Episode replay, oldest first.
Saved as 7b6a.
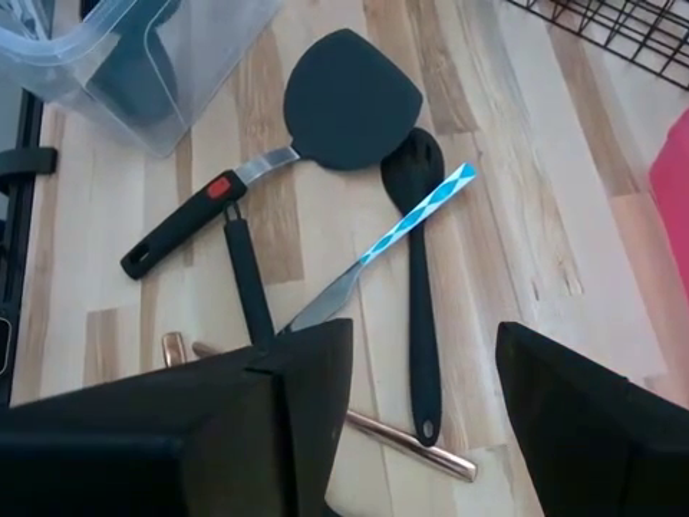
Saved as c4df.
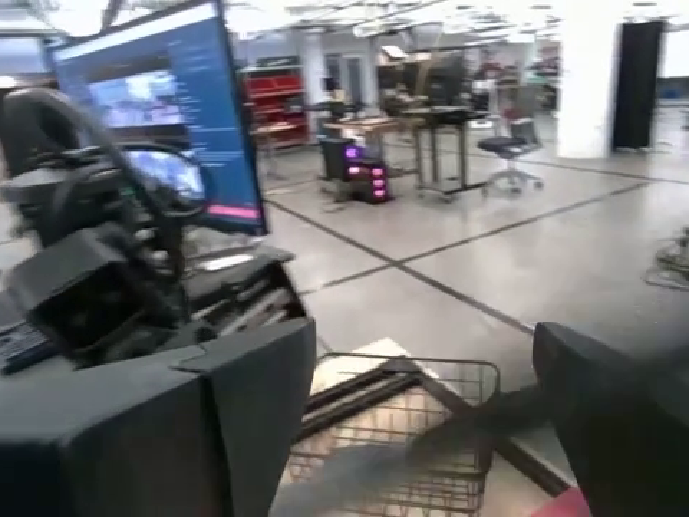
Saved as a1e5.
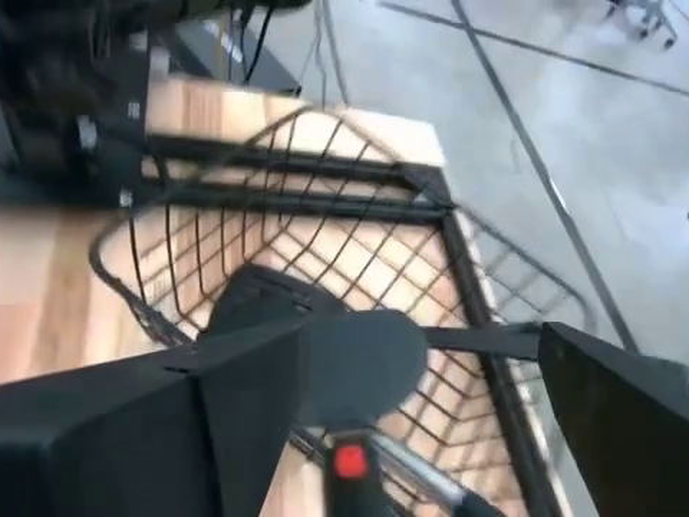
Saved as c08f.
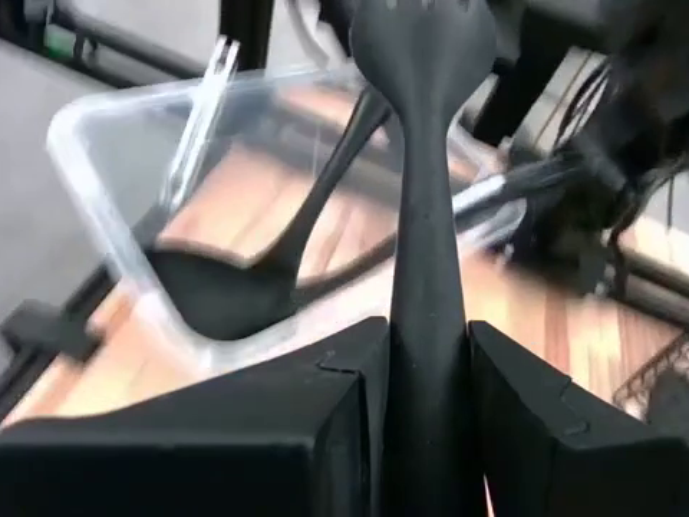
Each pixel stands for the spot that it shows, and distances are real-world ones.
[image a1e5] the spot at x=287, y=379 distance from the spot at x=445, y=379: 35.5 cm.
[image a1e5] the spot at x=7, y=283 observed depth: 35.5 cm.
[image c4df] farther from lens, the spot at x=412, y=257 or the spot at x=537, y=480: The spot at x=412, y=257.
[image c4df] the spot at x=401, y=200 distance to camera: 530.0 cm.
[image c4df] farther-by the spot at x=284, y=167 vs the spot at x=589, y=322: 333.5 cm.
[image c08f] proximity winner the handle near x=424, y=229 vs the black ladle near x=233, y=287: The handle.
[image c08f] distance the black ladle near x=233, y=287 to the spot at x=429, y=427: 26.2 cm.
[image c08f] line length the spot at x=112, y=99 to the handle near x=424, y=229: 24.7 cm.
